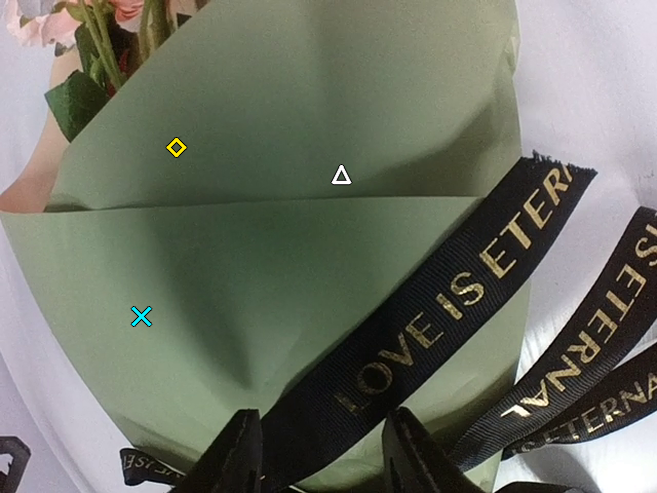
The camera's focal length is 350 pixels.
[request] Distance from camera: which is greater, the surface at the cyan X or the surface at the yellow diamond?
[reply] surface at the cyan X
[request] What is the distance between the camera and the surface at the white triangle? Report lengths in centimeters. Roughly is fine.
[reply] 9
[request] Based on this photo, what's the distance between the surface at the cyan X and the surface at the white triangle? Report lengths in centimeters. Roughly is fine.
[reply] 8
